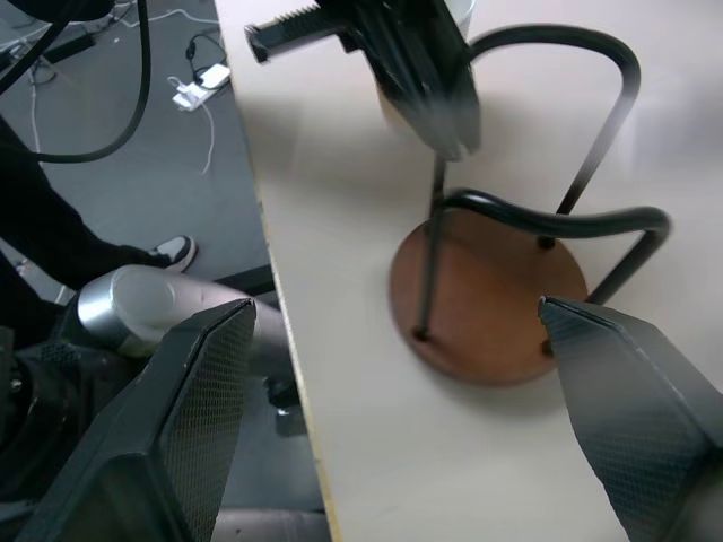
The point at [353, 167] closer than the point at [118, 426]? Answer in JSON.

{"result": false}

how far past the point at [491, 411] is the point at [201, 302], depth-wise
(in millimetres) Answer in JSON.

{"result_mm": 218}

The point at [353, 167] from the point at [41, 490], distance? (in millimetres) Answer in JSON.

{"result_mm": 310}

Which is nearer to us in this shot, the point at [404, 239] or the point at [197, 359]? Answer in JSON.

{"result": "point at [197, 359]"}

